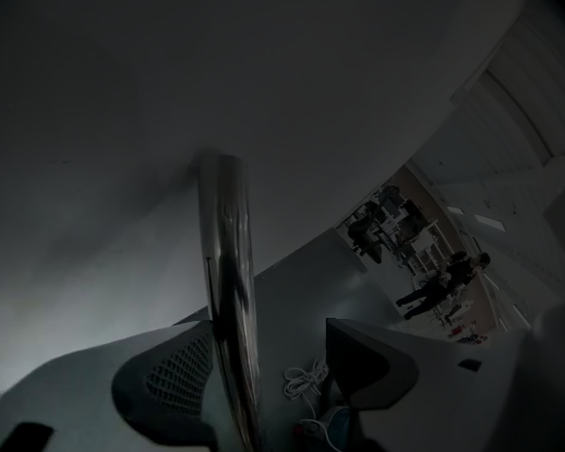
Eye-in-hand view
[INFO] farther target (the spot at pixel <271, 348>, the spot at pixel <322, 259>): the spot at pixel <322, 259>
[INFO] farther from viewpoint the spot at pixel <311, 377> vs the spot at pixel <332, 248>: the spot at pixel <332, 248>
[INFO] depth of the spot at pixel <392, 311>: 5.0 feet
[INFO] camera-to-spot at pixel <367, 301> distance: 4.3 feet
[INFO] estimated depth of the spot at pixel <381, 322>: 4.1 feet
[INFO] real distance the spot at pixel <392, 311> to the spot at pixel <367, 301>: 2.0 feet
